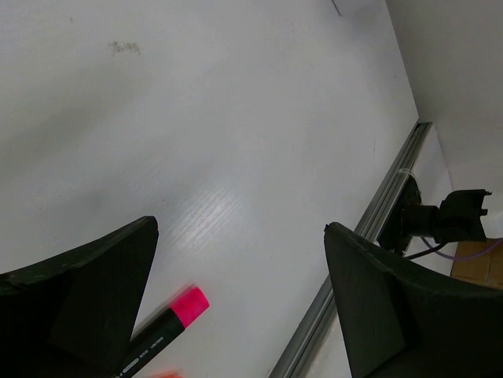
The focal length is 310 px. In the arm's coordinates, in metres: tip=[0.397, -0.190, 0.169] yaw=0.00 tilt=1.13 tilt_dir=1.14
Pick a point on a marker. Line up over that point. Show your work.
Marker: pixel (185, 309)
Where the gripper would land: (126, 220)
Gap right in the image ≈ 0.055 m
Gap up in the image ≈ -0.083 m
Image right, in the arm's axes = (cos(yaw), sin(yaw)) = (cos(0.00), sin(0.00)) = (1.000, 0.000)
Image up, in the arm's axes = (-sin(yaw), cos(yaw)) = (0.000, 1.000)
Move = gap right × image right + gap up × image up = 0.055 × (1.000, 0.000) + (-0.083) × (0.000, 1.000) = (0.055, -0.083) m
New position = tip + move = (0.397, -0.190) + (0.055, -0.083) = (0.452, -0.273) m
Distance to move = √(0.055² + (-0.083)²) = 0.100 m
Lined up before moving (within 0.02 m)? 0.100 ≥ 0.02, so no
